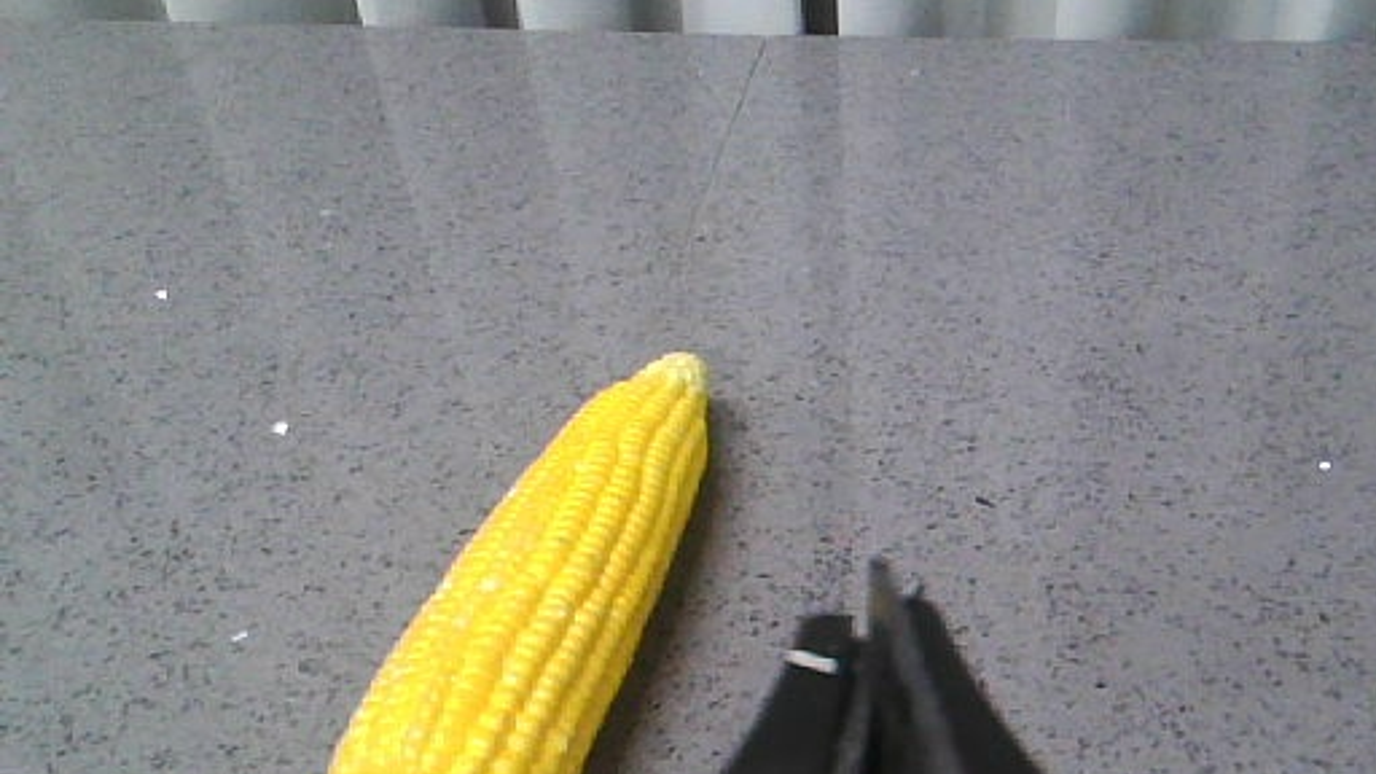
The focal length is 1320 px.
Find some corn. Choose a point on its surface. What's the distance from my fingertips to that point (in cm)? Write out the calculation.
Where the fingertips would meet: pixel (885, 711), depth: about 11.7 cm
Corn: pixel (458, 761), depth: about 27.8 cm
Forward = object depth - fingertip depth = 27.8 - 11.7 = 16.1 cm
Right of the fingertips: about -8.5 cm
Down from the fingertips: about 5.5 cm
Total distance = sqrt(forward^2 + right^2 + down^2) = sqrt(16.1^2 + (-8.5)^2 + 5.5^2) = 19.0 cm
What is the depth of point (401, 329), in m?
0.482
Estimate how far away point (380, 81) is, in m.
0.657
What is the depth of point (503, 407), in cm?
44.2
